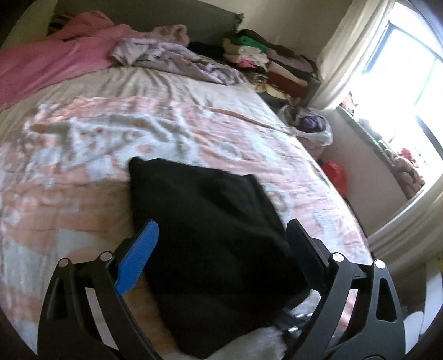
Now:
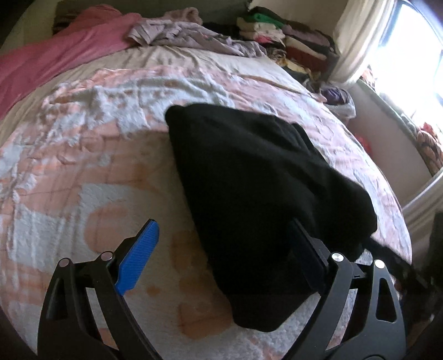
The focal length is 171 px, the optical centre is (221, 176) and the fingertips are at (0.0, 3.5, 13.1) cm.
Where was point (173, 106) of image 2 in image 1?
[135, 157]
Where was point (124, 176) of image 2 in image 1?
[90, 225]
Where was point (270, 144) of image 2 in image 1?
[215, 208]
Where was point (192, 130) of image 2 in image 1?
[147, 187]
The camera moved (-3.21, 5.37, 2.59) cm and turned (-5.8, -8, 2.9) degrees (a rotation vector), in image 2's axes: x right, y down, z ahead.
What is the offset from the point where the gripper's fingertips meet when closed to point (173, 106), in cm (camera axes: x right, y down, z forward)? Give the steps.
In image 1: (135, 157)
Lens distortion: too large to triangulate
Depth by eye ≈ 20.6 cm
Right of the camera ≈ -6.3 cm
Down from the camera ≈ -9.3 cm
From the fingertips = (right, down, depth) − fingertips = (-6.3, -9.3, 20.6) − (0.0, 3.5, 13.1) = (-6.3, -12.8, 7.5) cm
Between the fingers? no
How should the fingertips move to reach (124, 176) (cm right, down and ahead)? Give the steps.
In image 1: (90, 225)
Lens distortion: too large to triangulate
Depth by eye ≈ 16.8 cm
Right of the camera ≈ -10.8 cm
Down from the camera ≈ 0.0 cm
From the fingertips = (right, down, depth) − fingertips = (-10.8, 0.0, 16.8) − (0.0, 3.5, 13.1) = (-10.8, -3.5, 3.7) cm
Between the fingers? no
